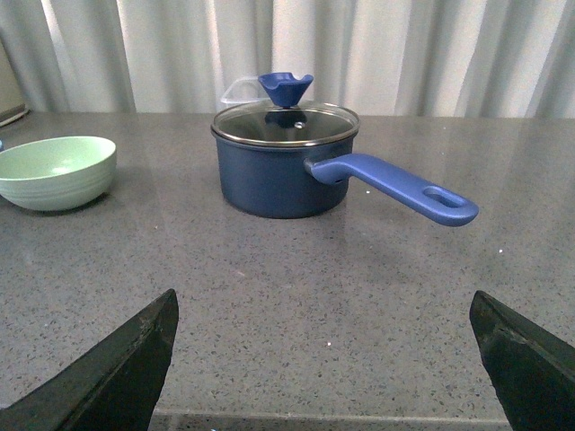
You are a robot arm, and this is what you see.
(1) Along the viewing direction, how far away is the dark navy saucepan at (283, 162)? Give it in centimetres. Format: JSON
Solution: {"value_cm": 35.4}
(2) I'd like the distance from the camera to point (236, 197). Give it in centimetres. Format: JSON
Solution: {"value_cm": 40.5}
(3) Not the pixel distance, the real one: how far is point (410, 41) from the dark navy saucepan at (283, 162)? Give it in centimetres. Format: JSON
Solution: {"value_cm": 51.5}
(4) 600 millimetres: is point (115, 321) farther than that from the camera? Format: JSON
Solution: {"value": false}
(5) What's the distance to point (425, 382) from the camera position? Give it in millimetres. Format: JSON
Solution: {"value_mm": 224}
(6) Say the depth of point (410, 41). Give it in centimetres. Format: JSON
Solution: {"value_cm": 69.9}
